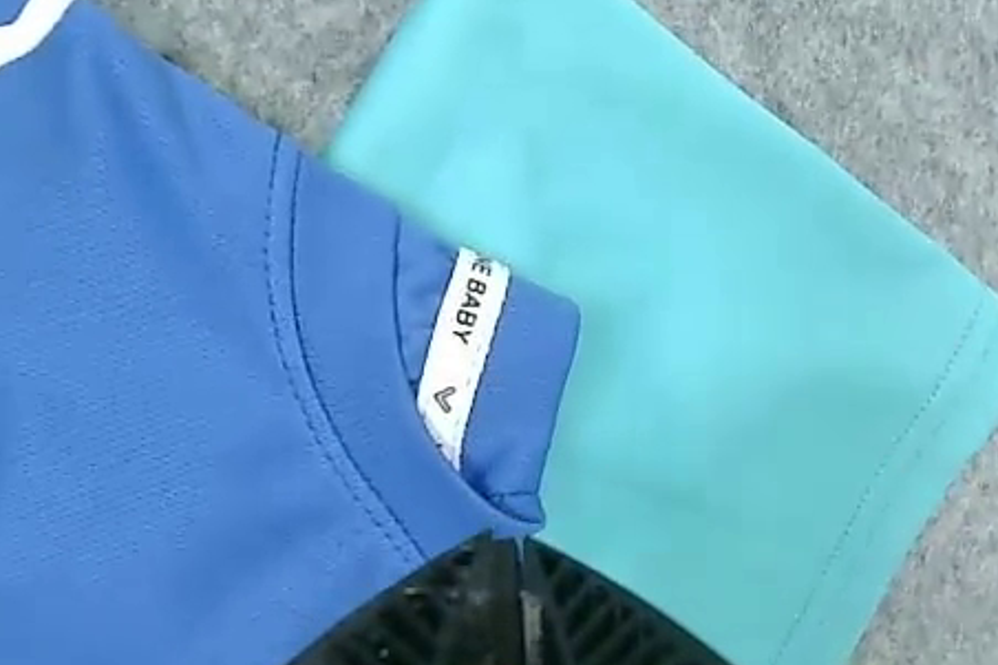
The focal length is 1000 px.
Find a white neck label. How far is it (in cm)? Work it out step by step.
Location: (458, 347)
Edge pixels: (435, 440), (484, 259)
Apparent size = √((484 - 435)² + (440 - 259)²) = 188 px
Real size ≈ 3.7 cm
Distance = focal length · real size / apparent size = 1000 · 3.7 / 188 = 19.7 cm
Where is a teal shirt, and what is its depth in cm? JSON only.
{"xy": [712, 359], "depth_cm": 23.7}
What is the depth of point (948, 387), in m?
0.248
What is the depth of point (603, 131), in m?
0.223
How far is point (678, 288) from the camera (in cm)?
23.3
